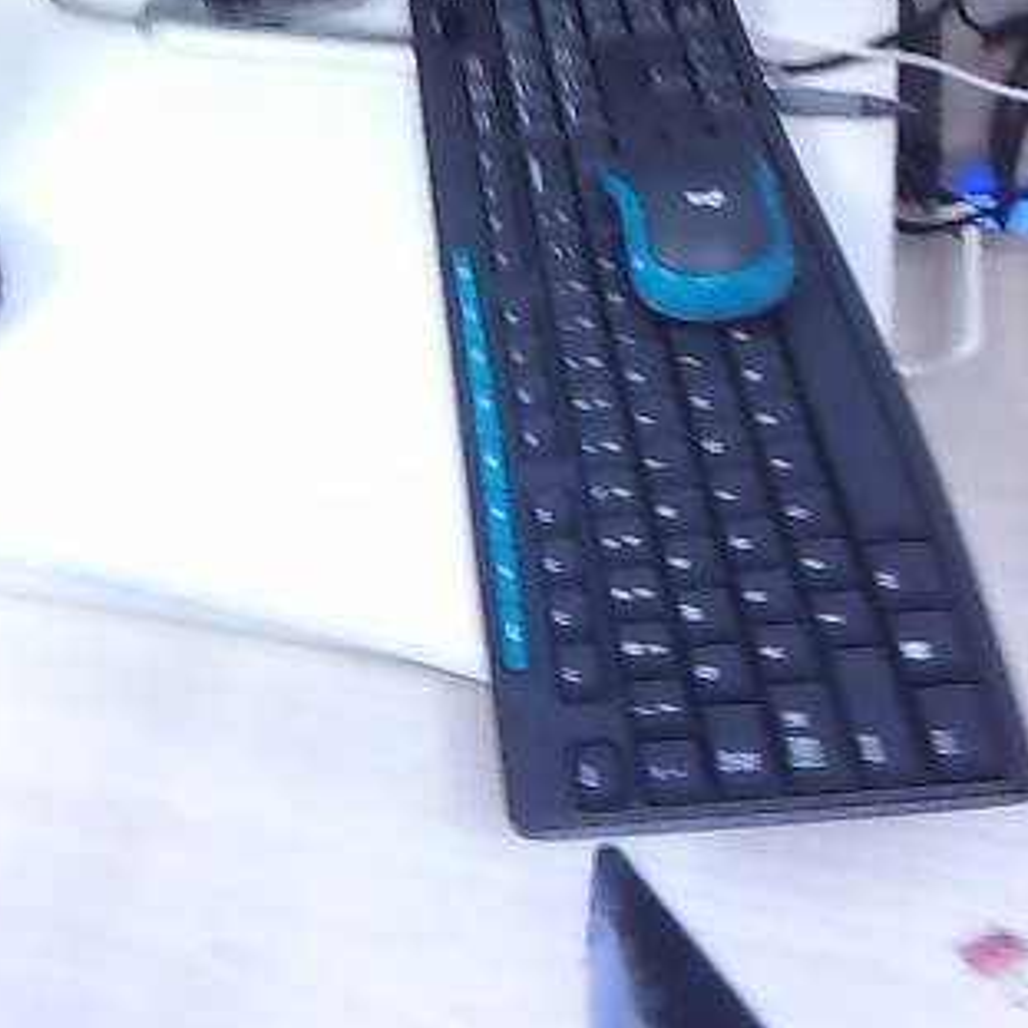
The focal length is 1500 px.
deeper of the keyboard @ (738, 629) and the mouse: The mouse
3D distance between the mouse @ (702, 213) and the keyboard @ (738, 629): 14.4 cm
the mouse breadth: 5.7 cm
